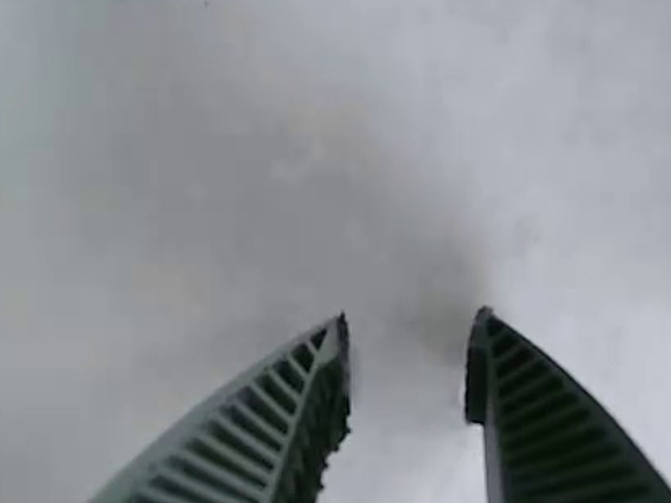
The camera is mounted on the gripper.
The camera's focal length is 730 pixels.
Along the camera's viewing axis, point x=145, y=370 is 14.3 cm out.
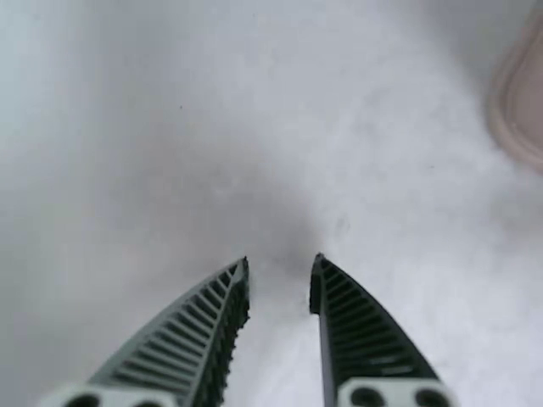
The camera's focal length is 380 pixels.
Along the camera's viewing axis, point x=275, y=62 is 13.3 cm out.
